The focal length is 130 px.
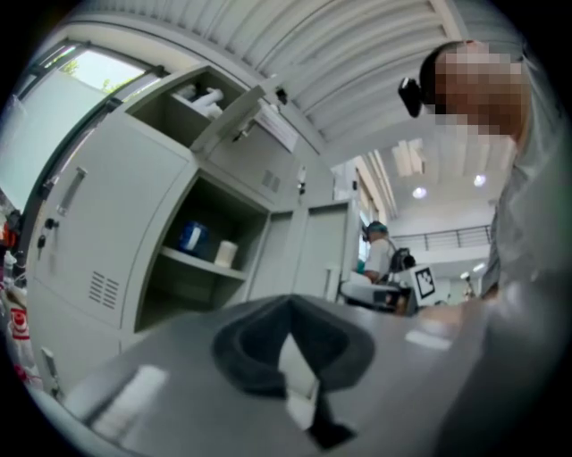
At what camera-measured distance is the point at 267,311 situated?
8.0 cm

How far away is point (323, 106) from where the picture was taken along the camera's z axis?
1172 millimetres

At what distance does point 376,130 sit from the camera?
41.26 inches

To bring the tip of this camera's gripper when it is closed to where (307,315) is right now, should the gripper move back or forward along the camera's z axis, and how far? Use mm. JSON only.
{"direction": "back", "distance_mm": 27}

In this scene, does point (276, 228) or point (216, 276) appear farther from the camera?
point (216, 276)

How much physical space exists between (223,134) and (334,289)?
1.620ft

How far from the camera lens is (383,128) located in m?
0.987

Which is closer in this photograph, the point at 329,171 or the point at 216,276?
the point at 216,276

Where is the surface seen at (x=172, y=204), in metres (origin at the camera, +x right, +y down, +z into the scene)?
(-0.252, -0.054, 0.244)

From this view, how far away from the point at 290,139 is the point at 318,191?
0.906ft

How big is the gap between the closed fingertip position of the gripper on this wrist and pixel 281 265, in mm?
225

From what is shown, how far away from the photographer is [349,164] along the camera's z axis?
243.7 centimetres

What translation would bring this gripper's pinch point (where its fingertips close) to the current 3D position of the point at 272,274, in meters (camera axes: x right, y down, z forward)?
(-0.047, 0.064, 0.227)

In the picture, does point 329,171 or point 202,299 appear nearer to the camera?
point 202,299

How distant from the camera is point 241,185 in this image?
368 millimetres

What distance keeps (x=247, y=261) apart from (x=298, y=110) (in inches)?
66.98

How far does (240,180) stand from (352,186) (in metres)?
2.520

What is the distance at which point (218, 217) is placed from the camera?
622mm

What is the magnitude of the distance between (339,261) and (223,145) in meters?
0.428

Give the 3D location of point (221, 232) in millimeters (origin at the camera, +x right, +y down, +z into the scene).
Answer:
(-328, 17, 632)

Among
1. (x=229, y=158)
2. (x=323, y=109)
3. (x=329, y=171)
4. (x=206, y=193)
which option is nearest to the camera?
(x=229, y=158)

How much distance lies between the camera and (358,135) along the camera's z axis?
1218 millimetres

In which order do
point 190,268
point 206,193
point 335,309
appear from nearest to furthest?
point 335,309, point 206,193, point 190,268

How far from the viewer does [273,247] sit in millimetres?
380

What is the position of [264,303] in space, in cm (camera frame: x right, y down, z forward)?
(-1.6, 5.3, 8.8)

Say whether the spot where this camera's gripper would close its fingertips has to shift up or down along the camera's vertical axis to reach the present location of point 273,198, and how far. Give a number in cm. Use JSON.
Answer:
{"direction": "up", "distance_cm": 15.6}

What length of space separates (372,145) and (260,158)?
4.813 ft
